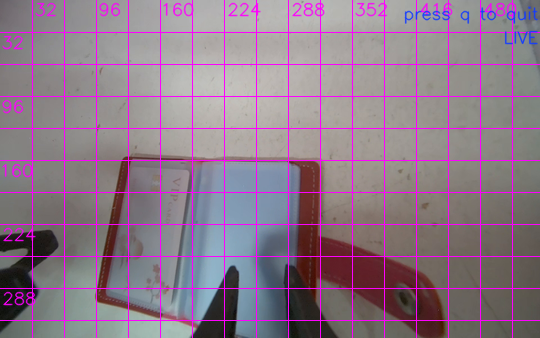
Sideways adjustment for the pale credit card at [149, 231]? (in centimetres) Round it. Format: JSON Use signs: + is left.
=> {"left_cm": 8}
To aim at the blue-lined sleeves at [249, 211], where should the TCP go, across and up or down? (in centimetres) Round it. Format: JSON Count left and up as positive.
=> {"left_cm": 0, "up_cm": 1}
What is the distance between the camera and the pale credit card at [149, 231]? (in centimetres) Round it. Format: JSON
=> {"result_cm": 14}
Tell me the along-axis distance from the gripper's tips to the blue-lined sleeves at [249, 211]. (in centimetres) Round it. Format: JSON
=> {"result_cm": 3}
